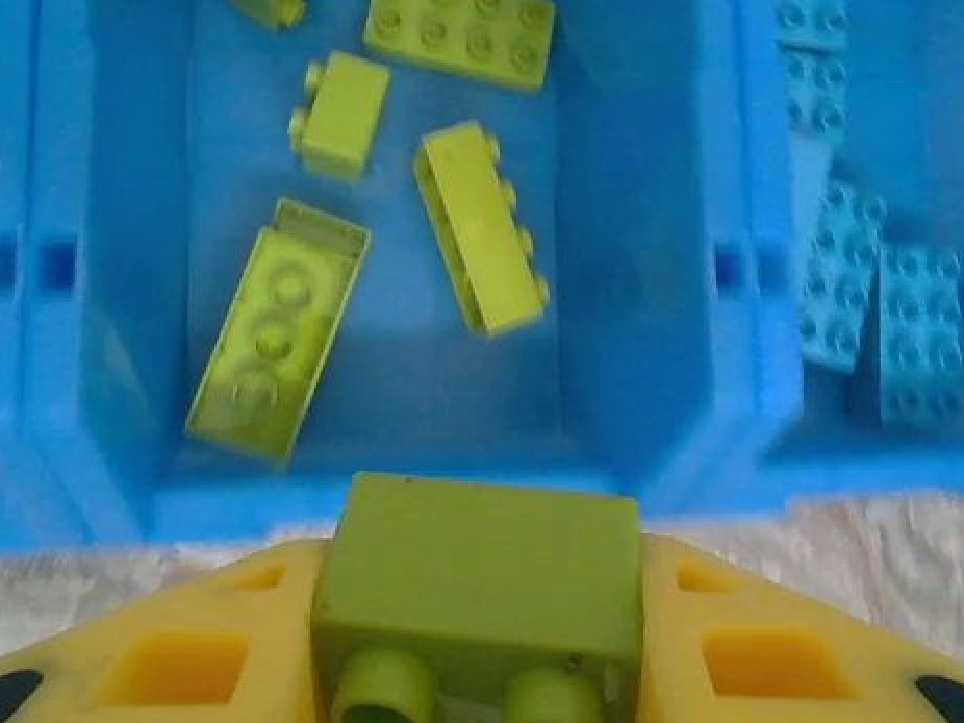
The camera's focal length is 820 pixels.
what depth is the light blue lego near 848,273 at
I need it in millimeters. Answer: Estimated at 289 millimeters.
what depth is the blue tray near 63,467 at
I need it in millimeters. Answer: The depth is 168 millimeters.
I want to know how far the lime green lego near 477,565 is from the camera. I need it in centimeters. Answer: The lime green lego near 477,565 sits about 7.8 centimeters away.
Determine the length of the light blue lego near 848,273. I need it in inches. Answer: 2.6 inches, roughly.
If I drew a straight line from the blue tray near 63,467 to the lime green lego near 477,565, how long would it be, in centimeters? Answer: Roughly 12.4 centimeters in a straight line.
